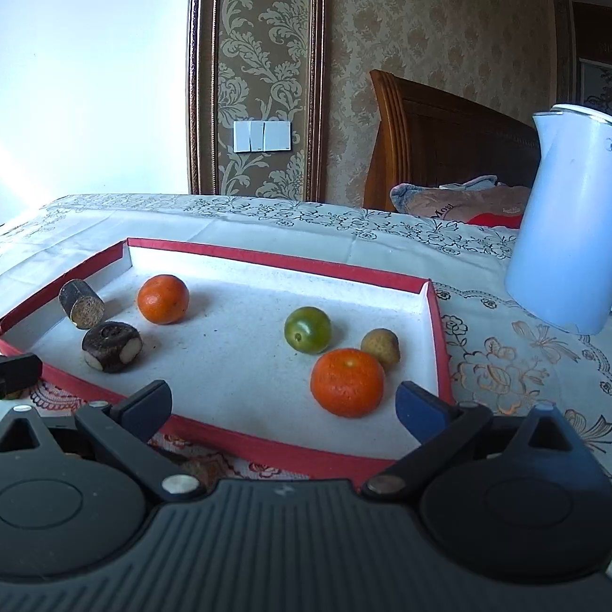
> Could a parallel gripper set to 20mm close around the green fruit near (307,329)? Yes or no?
No.
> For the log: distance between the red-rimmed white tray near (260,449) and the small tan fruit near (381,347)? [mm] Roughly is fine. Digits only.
108
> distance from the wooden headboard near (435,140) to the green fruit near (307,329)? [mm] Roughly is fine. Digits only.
1229
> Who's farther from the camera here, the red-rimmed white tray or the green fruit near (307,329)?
green fruit
